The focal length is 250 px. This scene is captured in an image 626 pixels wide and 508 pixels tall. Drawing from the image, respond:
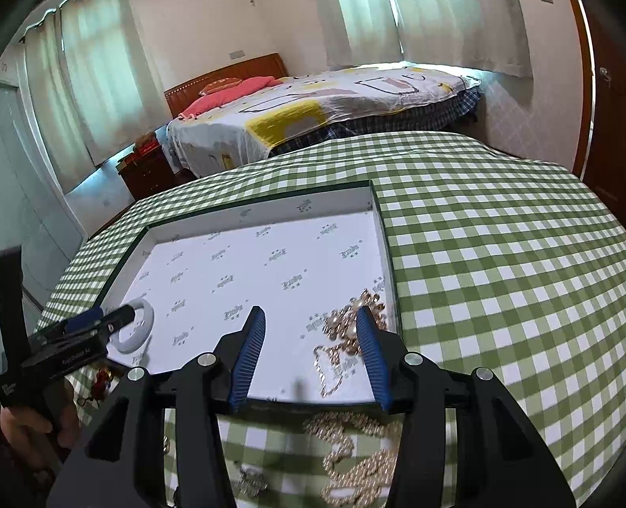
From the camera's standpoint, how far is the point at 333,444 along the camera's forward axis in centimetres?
11.4

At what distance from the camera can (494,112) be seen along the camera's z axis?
1.007 meters

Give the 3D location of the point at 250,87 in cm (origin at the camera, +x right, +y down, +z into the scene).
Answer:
(-54.4, -145.5, 174.4)

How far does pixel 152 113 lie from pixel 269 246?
7.918 ft

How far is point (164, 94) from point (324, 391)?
259.9 centimetres

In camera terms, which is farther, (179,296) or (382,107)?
(382,107)

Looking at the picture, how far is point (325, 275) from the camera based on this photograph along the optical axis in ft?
0.695

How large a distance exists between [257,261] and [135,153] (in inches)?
88.00

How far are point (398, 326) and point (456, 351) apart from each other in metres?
0.055

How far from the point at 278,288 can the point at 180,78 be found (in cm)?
268.1

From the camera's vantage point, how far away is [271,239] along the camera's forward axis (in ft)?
0.869

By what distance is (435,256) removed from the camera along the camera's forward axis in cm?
19.9

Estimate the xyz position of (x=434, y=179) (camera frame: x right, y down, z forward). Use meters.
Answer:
(0.160, -0.097, 0.285)

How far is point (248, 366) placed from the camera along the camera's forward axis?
0.086 m

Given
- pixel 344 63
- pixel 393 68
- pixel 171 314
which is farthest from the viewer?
pixel 344 63

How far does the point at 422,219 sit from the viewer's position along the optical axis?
23.7cm

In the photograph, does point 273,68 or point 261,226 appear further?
point 273,68

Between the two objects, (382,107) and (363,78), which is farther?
(363,78)

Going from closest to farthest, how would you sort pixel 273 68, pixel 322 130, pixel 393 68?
pixel 322 130, pixel 393 68, pixel 273 68

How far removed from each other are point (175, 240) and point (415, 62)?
1741 mm

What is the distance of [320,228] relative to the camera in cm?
25.8

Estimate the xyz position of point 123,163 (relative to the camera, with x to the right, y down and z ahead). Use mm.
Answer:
(-1620, -771, 1542)

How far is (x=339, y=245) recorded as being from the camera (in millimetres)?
234
